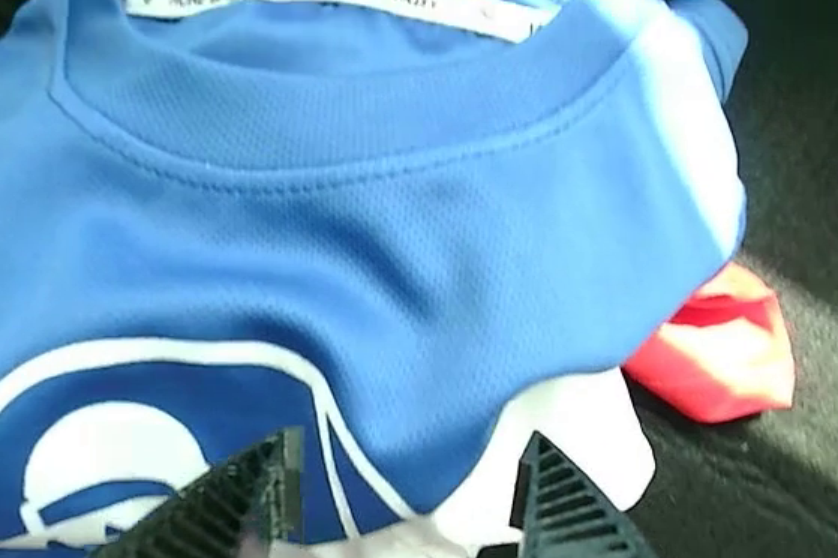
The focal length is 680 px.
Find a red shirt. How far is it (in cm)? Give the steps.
Location: (717, 353)
Endpoints: (682, 411), (781, 309)
Apparent size = √((781 - 682)² + (411 - 309)²) = 142 px
Real size ≈ 4.3 cm
Distance from the camera = focal length · real size / apparent size = 680 · 4.3 / 142 = 20.6 cm
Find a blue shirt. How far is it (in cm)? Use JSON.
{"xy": [266, 246], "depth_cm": 15.4}
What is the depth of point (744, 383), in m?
0.212
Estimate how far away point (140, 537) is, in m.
0.096
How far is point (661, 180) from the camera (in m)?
0.161
